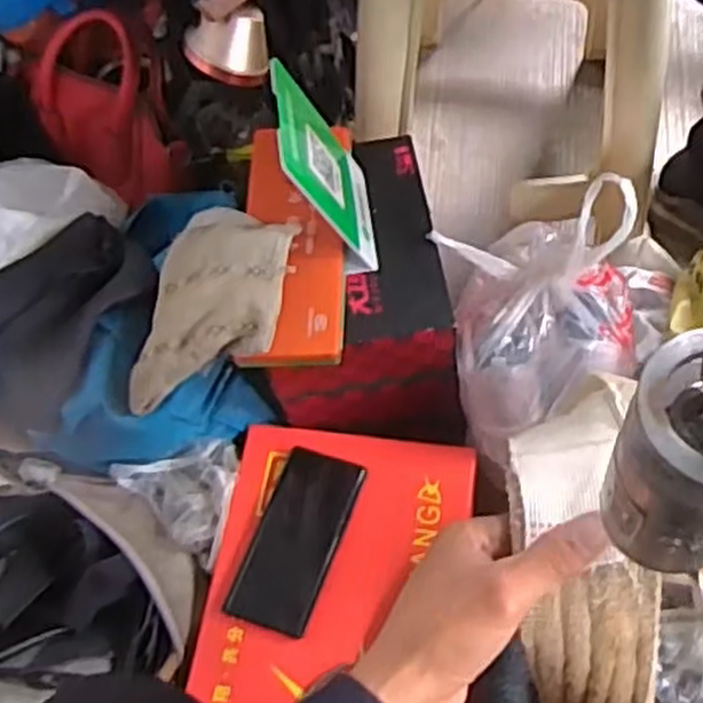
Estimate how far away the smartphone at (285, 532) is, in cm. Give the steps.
Opposite edges: (329, 455), (260, 627)
Real size across the view ≈ 16.2 cm
Apparent size = √((329 − 260)² + (627 − 455)²) = 185 px
Focal length ≈ 860 px
Depth = focal length × real size / apparent size = 860 × 16.2 / 185 = 75.3 cm
